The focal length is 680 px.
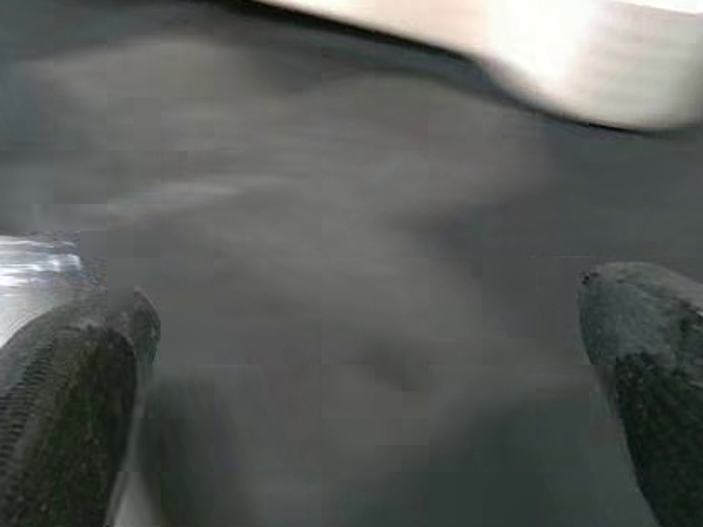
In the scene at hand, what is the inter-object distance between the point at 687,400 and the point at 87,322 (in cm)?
6.7

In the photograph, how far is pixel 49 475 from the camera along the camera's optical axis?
0.230 feet

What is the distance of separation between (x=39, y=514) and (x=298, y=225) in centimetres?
13.2

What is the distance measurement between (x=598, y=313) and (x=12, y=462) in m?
0.07

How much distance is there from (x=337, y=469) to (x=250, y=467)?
16mm

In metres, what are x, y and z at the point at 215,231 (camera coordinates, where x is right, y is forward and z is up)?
(-0.036, 0.179, 0.008)

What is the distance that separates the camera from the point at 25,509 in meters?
0.07

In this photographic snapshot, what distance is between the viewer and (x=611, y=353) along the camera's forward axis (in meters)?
0.09

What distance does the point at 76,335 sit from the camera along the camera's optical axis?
75mm

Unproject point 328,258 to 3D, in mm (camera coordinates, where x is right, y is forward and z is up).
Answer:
(-5, 168, 1)

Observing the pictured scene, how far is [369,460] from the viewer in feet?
0.41

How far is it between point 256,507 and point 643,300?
7.4cm

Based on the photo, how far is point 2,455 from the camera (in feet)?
0.20

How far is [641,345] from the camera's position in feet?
0.27

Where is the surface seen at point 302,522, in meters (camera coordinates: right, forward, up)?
(-0.008, 0.117, -0.044)

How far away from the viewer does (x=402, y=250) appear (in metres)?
0.17

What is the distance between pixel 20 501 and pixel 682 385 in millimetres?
70

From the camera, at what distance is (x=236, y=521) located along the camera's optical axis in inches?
4.71
